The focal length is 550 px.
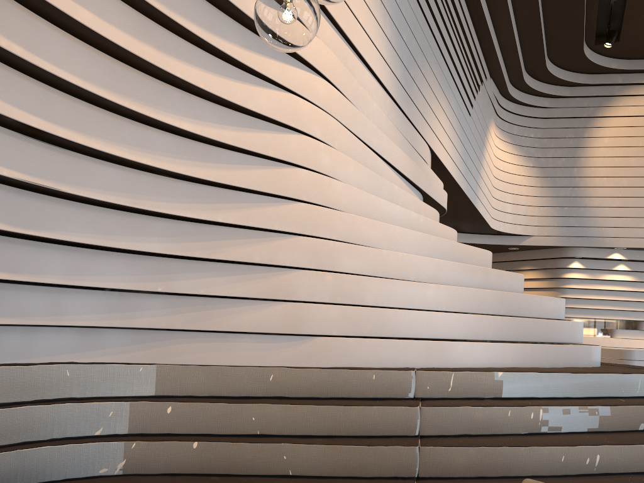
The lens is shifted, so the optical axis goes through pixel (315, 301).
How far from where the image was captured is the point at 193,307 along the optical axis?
2813 mm

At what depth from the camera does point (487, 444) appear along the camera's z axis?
9.72 feet

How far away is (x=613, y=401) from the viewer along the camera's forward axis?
11.8ft

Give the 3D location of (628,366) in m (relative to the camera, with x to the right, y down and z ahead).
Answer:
(2.54, 0.53, 4.50)

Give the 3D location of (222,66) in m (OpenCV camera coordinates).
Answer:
(-0.42, -1.08, 2.54)

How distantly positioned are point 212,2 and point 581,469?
9.88 ft

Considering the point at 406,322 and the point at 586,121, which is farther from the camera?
the point at 586,121

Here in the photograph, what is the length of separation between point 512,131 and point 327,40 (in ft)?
25.7

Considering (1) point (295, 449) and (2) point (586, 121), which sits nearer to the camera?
(1) point (295, 449)

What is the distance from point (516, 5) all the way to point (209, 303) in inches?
278

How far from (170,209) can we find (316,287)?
89cm

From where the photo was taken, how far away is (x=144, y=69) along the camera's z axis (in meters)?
2.30

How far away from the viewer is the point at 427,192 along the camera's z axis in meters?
4.99

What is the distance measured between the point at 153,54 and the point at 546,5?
758 centimetres

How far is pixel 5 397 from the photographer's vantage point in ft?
7.75

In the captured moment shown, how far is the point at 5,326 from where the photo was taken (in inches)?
93.9

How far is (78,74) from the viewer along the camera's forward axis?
204 cm

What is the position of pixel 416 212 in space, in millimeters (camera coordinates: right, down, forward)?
(790, -692, 4332)

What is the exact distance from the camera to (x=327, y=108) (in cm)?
314

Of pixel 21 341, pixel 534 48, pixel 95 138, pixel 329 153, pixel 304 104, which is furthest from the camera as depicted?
pixel 534 48

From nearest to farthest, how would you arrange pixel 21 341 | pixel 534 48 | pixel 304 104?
pixel 21 341
pixel 304 104
pixel 534 48

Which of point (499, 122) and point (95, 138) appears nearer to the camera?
point (95, 138)

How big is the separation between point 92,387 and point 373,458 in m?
1.42
